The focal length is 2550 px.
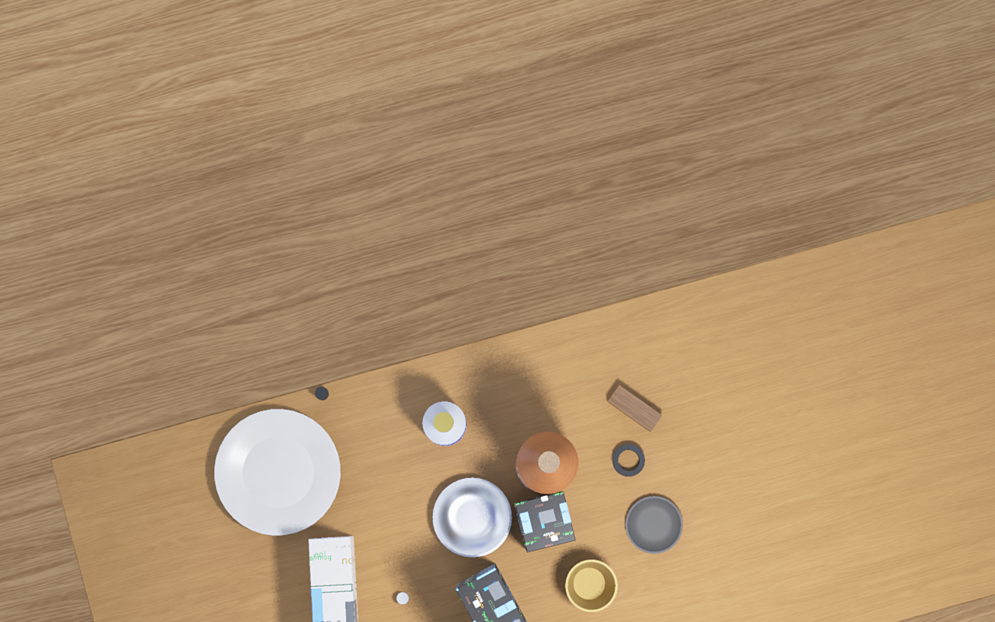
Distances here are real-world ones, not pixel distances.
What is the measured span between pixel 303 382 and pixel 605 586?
1144mm

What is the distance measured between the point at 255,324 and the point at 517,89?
26.31 inches

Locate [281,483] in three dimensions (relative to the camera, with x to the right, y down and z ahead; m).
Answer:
(-0.327, 0.261, 3.846)

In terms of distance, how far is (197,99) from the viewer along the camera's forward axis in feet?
15.898

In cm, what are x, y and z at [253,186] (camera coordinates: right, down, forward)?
(-46.2, -23.5, 483.4)

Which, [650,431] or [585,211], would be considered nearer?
[650,431]

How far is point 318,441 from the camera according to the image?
3.841m

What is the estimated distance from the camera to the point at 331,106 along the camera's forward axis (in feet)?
15.896

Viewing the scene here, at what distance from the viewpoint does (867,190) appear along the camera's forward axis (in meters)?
4.834

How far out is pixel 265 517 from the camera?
151.01 inches

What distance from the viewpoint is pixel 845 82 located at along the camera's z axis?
4.849 m

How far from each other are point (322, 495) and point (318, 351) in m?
0.999

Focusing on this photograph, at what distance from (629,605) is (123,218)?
147.9 cm

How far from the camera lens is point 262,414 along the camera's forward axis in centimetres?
383.8

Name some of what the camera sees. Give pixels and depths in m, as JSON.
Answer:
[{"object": "bowl", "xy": [654, 525], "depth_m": 3.842}]

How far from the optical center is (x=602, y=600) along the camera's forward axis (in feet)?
12.432

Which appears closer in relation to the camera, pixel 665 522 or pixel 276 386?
pixel 665 522
